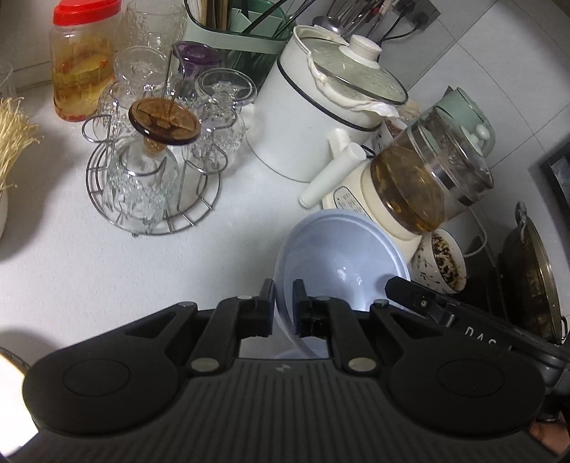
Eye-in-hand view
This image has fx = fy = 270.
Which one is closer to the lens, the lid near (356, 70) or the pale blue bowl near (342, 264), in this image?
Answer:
The pale blue bowl
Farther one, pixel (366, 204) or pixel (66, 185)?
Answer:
Pixel (366, 204)
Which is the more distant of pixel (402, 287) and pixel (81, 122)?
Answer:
Pixel (81, 122)
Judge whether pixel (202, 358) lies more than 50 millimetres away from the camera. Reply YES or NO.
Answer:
YES
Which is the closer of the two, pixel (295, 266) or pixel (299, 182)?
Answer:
Pixel (295, 266)
